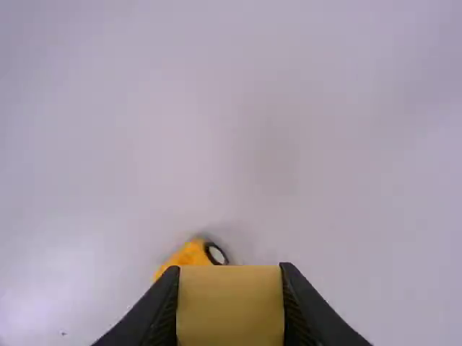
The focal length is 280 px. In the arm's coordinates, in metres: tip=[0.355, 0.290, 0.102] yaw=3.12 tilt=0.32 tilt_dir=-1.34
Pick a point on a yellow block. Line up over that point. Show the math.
Yellow block: pixel (230, 306)
Where the gripper would land: (233, 280)
Gap right in the image ≈ 0.000 m
Gap up in the image ≈ -0.001 m
Image right, in the arm's axes = (cos(yaw), sin(yaw)) = (cos(3.12), sin(3.12)) = (-1.000, 0.022)
Image up, in the arm's axes = (-sin(yaw), cos(yaw)) = (-0.022, -1.000)
Move = gap right × image right + gap up × image up = 0.000 × (-1.000, 0.022) + (-0.001) × (-0.022, -1.000) = (0.000, 0.001) m
Target = tip + move = (0.355, 0.290) + (0.000, 0.001) = (0.355, 0.291) m
Distance to move = √(0.000² + 0.001²) = 0.001 m
Lined up to begin with (within 0.02 m)? 0.001 < 0.02, so yes
